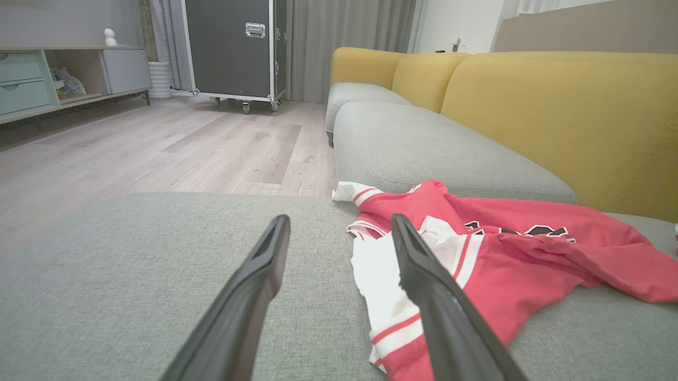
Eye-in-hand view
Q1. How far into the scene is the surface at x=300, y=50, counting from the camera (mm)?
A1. The camera sees the surface at x=300, y=50 at a depth of 3056 mm.

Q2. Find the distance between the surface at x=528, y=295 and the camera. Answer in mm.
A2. Measured from the camera, the surface at x=528, y=295 is 204 mm away.

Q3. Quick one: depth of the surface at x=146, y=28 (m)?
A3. The camera is separated from the surface at x=146, y=28 by 2.306 m.

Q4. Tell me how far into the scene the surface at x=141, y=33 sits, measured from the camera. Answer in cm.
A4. In this image, the depth of the surface at x=141, y=33 is roughly 242.5 cm.

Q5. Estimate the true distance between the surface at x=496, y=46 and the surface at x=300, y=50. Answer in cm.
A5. As the crow flies, the surface at x=496, y=46 to the surface at x=300, y=50 is 225.7 cm.

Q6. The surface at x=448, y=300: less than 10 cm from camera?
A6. yes

